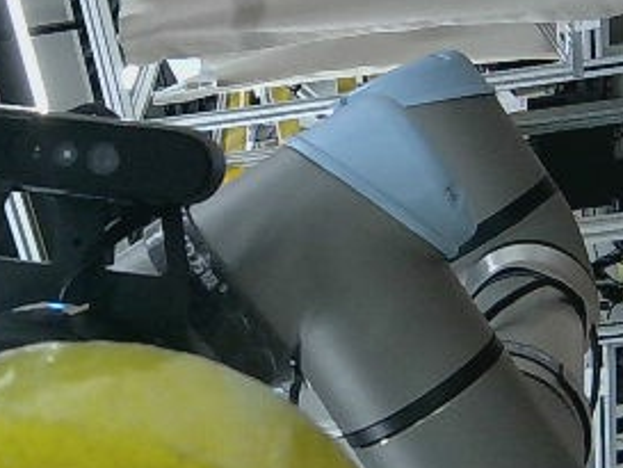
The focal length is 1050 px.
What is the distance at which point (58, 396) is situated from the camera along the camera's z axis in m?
0.129

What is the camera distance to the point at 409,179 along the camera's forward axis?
406mm

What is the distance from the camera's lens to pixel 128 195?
11.81 inches

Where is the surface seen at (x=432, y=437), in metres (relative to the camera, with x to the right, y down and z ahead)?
(0.044, 0.074, 0.391)

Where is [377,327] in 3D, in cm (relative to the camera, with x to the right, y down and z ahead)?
(2.4, 3.5, 39.3)

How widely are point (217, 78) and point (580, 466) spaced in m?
1.844

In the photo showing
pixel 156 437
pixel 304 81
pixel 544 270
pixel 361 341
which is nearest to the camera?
pixel 156 437

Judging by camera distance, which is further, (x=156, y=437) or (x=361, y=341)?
(x=361, y=341)

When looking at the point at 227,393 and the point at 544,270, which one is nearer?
the point at 227,393

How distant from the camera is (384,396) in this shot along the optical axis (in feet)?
1.286

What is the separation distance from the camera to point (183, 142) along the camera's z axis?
0.299m

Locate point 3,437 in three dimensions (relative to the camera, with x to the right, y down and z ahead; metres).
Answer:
(-0.035, 0.023, 0.122)

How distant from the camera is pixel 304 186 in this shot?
406mm

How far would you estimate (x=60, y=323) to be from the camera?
30.4 centimetres

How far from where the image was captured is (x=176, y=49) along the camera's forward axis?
206.7cm

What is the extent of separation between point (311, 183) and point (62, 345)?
26.2 centimetres

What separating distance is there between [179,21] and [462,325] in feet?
5.654

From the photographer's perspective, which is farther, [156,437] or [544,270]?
[544,270]

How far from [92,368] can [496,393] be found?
0.281 m

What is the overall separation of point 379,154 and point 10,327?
0.166m

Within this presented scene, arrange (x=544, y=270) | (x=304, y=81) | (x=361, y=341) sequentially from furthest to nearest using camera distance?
(x=304, y=81) → (x=544, y=270) → (x=361, y=341)

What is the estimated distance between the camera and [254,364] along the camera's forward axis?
1.269 feet
